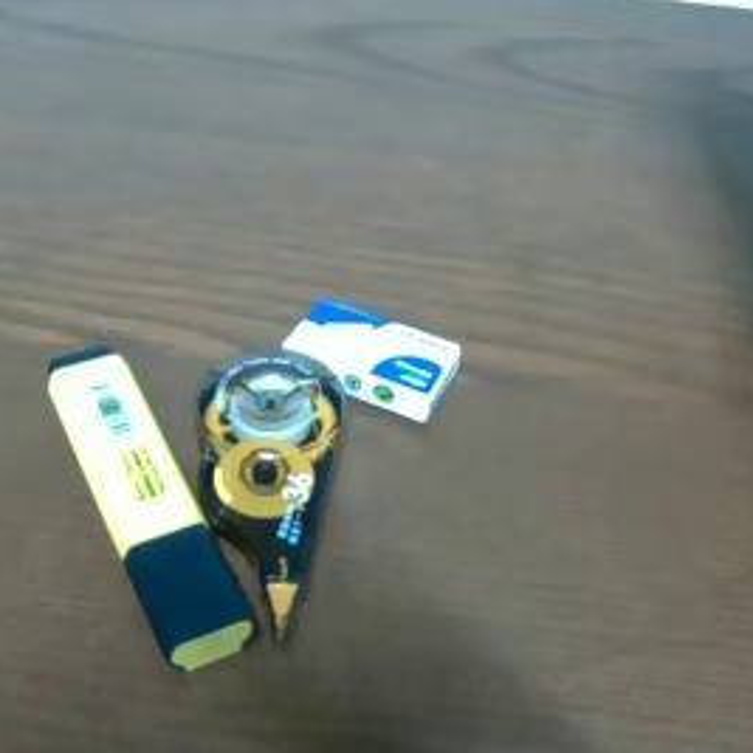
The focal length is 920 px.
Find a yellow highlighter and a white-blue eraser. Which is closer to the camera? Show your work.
Yellow highlighter: pixel (145, 506), depth ≈ 25.3 cm
White-blue eraser: pixel (376, 362), depth ≈ 30.1 cm
Depths: 25.3 < 30.1
Closer to the camera: yellow highlighter
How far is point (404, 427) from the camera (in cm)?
30.1
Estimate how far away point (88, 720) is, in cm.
22.7
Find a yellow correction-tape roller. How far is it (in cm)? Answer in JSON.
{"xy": [272, 461], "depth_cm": 27.0}
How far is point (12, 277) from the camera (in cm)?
33.6
